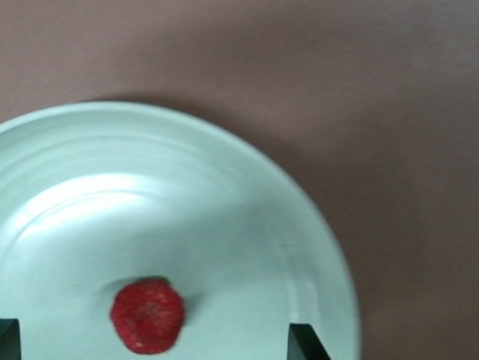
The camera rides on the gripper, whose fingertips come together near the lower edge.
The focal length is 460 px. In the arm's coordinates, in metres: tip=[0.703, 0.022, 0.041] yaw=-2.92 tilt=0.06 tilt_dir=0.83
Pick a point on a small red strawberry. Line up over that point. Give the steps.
Small red strawberry: at (148, 313)
Where the gripper would land: (159, 329)
Error right in the image ≈ -0.005 m
Error up in the image ≈ 0.006 m
Image right, in the arm's axes = (cos(yaw), sin(yaw)) = (cos(-2.92), sin(-2.92)) = (-0.976, -0.220)
Image up, in the arm's axes = (-sin(yaw), cos(yaw)) = (0.220, -0.976)
Move = error right * image right + error up * image up = -0.005 * (-0.976, -0.220) + 0.006 * (0.220, -0.976) = (0.006, -0.005) m
Goal = tip + move = (0.703, 0.022) + (0.006, -0.005) = (0.709, 0.017) m
Length of the move = sqrt(0.006^2 + (-0.005)^2) = 0.008 m
Already lined up (within 0.02 m)? 0.008 < 0.02, so yes
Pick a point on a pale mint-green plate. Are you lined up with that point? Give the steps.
Pale mint-green plate: at (69, 202)
Where the gripper would land: (159, 329)
Error right in the image ≈ -0.039 m
Error up in the image ≈ 0.048 m
Image right, in the arm's axes = (cos(yaw), sin(yaw)) = (cos(-2.92), sin(-2.92)) = (-0.976, -0.220)
Image up, in the arm's axes = (-sin(yaw), cos(yaw)) = (0.220, -0.976)
Move = error right * image right + error up * image up = -0.039 * (-0.976, -0.220) + 0.048 * (0.220, -0.976) = (0.049, -0.038) m
Goal = tip + move = (0.703, 0.022) + (0.049, -0.038) = (0.752, -0.016) m
Length of the move = sqrt(0.049^2 + (-0.038)^2) = 0.062 m
Lined up (within 0.02 m)? 0.062 >= 0.02, so no
